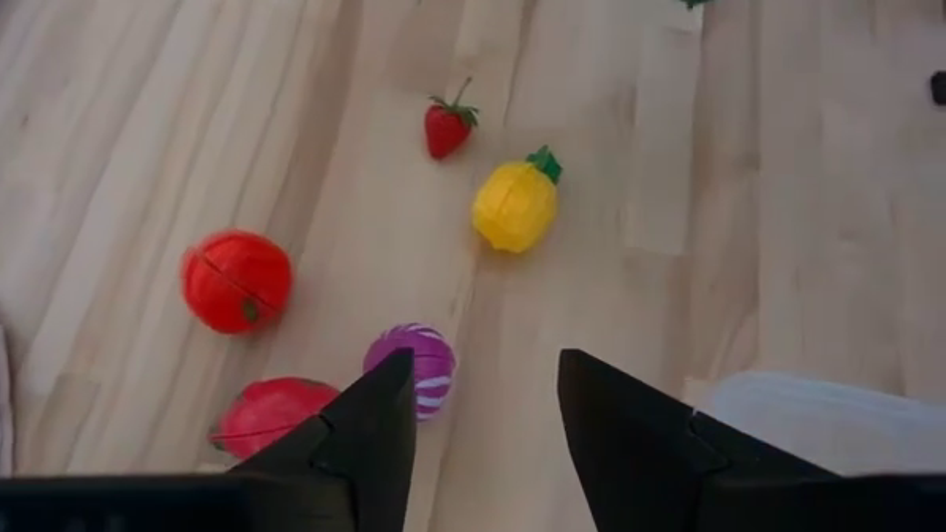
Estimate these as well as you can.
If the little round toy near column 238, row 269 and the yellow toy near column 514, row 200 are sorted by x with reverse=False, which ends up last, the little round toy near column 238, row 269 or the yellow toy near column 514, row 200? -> the yellow toy
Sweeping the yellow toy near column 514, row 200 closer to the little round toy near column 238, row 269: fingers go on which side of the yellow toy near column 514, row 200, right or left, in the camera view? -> right
